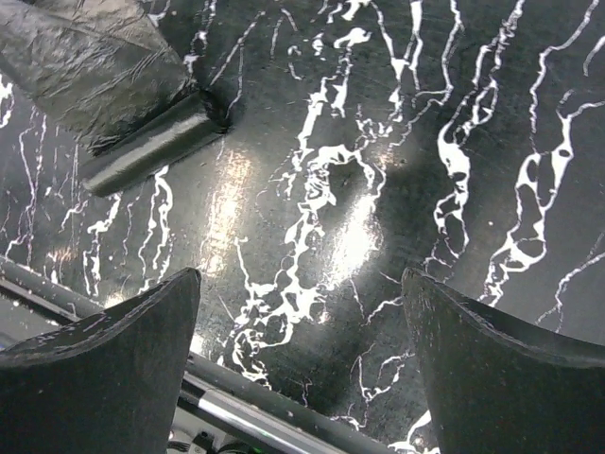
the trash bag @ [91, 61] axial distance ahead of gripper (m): 0.16
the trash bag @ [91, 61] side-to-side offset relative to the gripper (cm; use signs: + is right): -14
